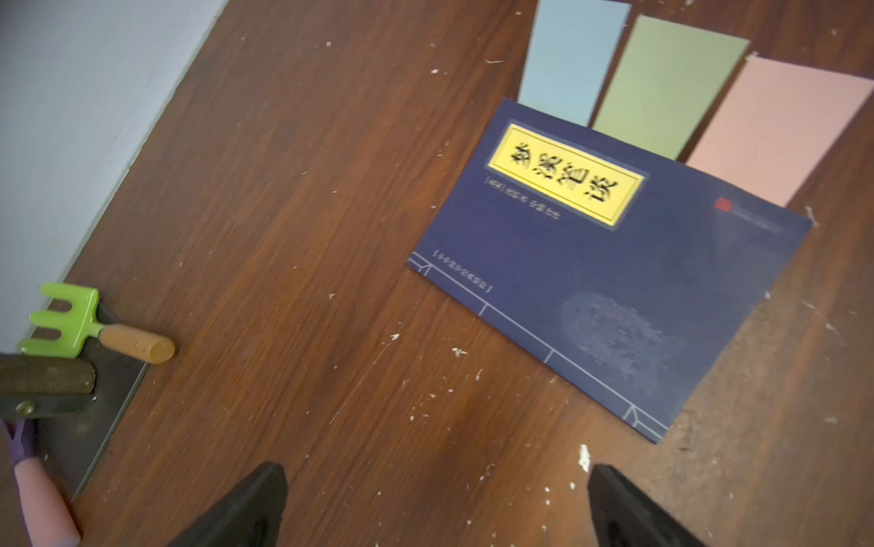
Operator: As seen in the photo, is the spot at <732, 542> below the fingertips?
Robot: yes
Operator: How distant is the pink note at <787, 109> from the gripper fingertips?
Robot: approx 267 mm
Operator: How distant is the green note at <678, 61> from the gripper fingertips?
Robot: approx 270 mm
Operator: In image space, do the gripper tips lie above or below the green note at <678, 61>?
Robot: below
